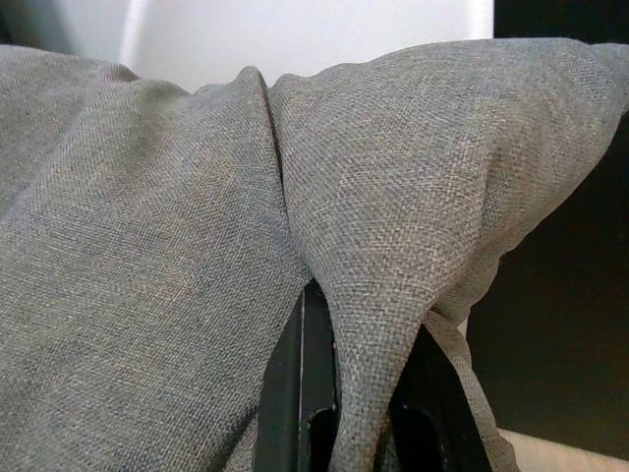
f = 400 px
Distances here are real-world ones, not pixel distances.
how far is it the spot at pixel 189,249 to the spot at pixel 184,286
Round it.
1 cm
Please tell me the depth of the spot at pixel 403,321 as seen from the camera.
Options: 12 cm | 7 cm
7 cm
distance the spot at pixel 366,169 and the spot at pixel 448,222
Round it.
2 cm
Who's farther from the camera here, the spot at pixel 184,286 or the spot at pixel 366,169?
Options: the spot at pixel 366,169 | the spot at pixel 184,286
the spot at pixel 184,286
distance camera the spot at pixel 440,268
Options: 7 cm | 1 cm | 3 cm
7 cm
